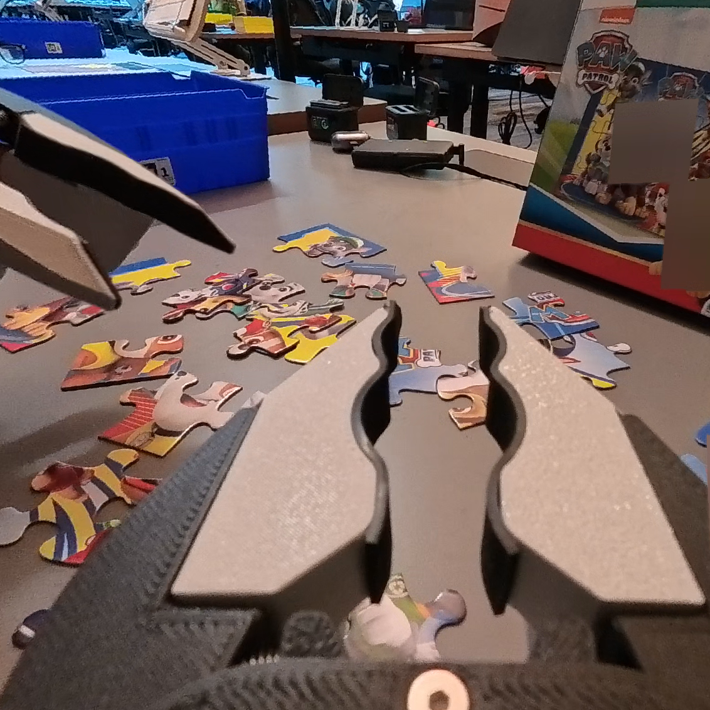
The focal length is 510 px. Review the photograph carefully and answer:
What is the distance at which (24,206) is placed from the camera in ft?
0.638

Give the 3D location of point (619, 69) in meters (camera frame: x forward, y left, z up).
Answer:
(0.335, -0.193, 0.205)

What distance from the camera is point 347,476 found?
0.267 ft

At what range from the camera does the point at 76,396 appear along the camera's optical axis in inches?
12.22

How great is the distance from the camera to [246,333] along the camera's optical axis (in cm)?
34.8

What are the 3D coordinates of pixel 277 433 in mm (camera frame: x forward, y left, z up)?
(92, 12, -14)

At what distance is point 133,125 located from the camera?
1.789 feet

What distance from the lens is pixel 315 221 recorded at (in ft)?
1.721

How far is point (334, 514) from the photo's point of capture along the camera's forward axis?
0.075 metres

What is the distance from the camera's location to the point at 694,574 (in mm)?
59

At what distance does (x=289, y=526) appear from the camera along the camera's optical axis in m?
0.074

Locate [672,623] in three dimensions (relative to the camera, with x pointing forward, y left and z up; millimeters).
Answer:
(55, -38, -32)

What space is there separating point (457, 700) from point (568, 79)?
429mm

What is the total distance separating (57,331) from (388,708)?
37.7cm
